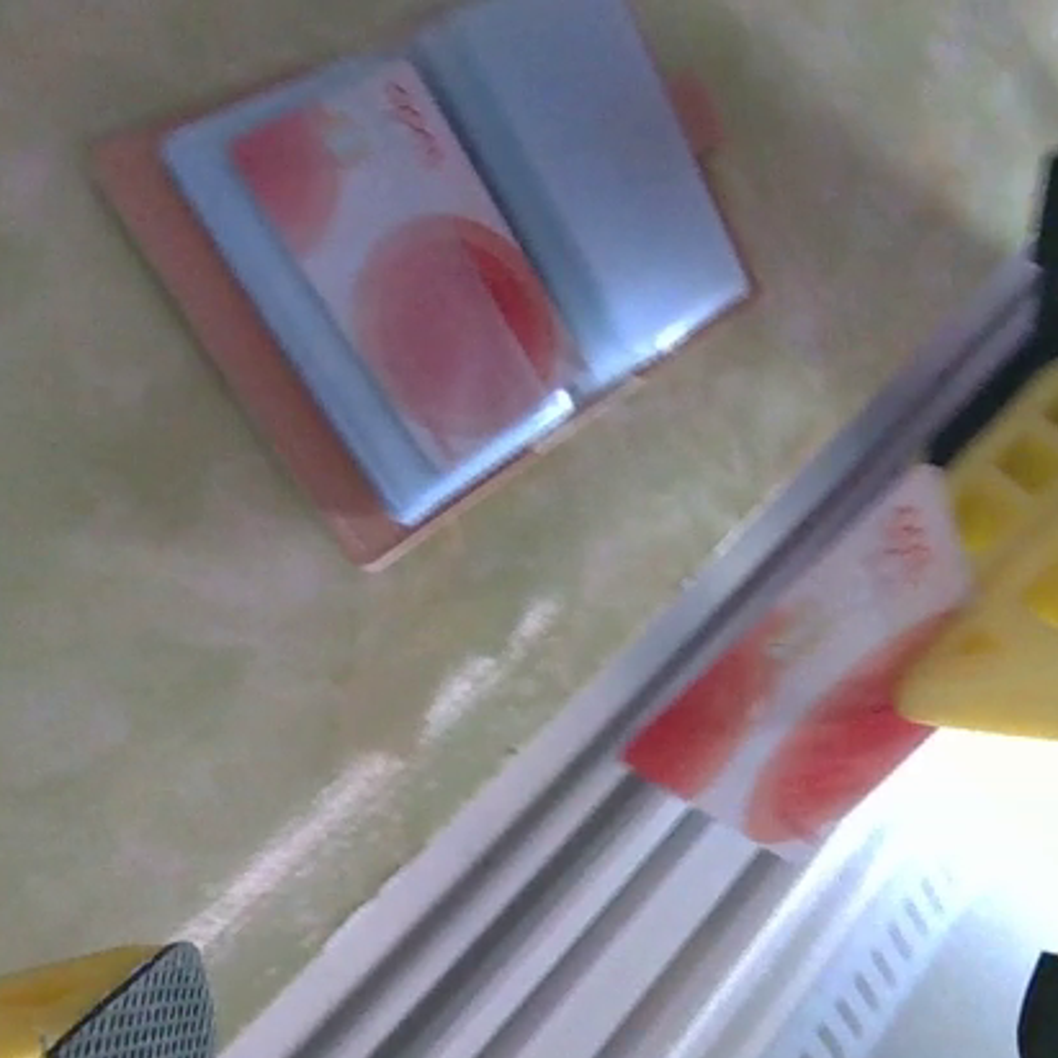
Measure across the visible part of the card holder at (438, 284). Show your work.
Real span ≈ 10.0 cm
Edge pixels: (344, 59), (582, 411)
Span in the image = sqrt((582 - 344)^2 + (411 - 59)^2) = 425 px
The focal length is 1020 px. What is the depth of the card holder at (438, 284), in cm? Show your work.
Distance = focal length * real span / span in the image = 1020 * 10.0 / 425 = 24.0 cm
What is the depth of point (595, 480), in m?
0.28
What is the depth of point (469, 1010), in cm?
25.9
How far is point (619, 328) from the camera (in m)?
0.27
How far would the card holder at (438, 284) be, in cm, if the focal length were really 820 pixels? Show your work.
Distance = focal length * real span / span in the image = 820 * 10.0 / 425 = 19.3 cm
